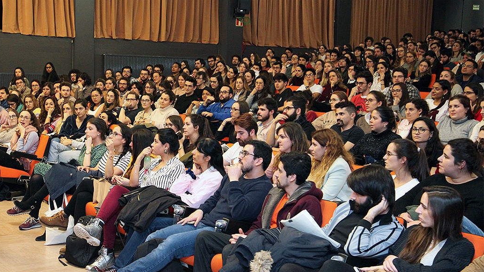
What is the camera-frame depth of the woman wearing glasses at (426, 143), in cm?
378.7
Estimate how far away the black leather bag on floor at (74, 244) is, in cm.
398.2
